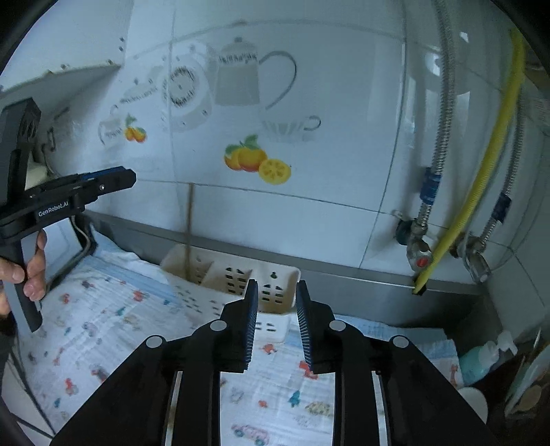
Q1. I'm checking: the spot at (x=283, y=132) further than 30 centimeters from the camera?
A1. nope

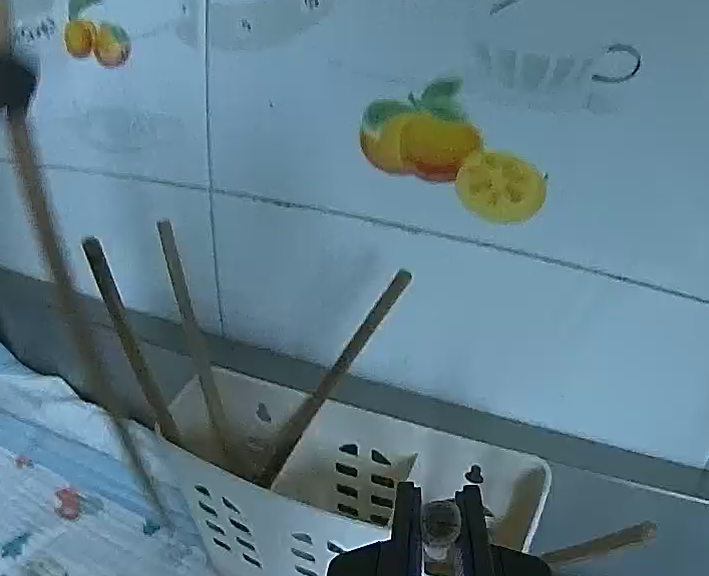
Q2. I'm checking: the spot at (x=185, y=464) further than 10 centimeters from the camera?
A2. yep

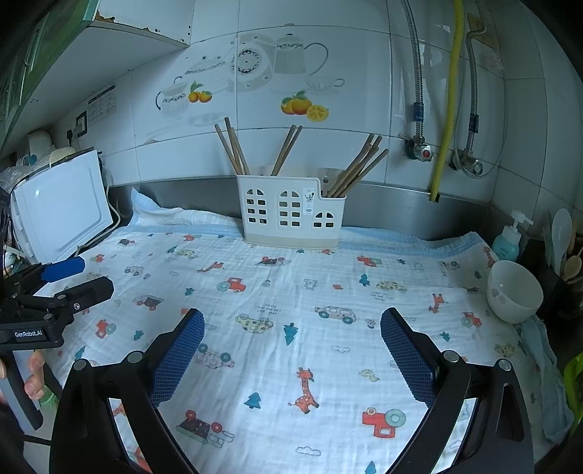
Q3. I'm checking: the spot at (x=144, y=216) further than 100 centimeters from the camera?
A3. nope

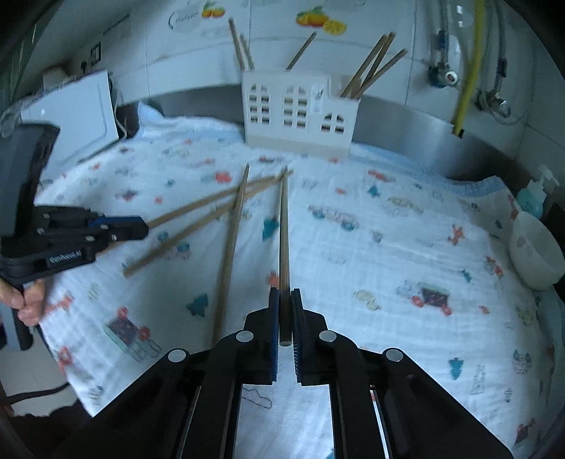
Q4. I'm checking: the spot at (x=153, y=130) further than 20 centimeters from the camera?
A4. yep

